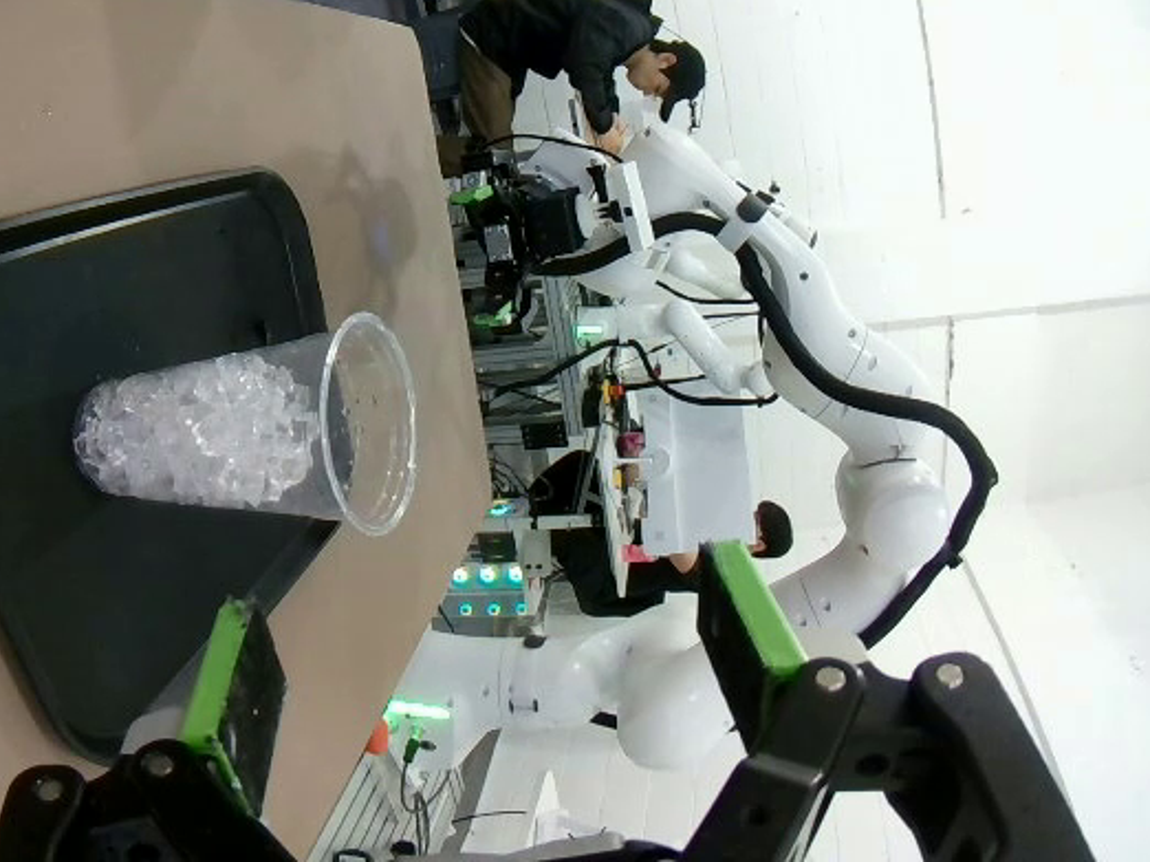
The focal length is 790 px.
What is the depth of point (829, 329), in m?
0.73
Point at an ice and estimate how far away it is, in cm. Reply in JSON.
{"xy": [221, 431], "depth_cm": 30.9}
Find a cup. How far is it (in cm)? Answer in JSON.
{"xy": [298, 426], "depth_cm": 29.5}
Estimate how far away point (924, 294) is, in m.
3.76
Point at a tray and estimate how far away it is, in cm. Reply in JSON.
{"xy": [53, 300], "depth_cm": 33.8}
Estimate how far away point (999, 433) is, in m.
3.84
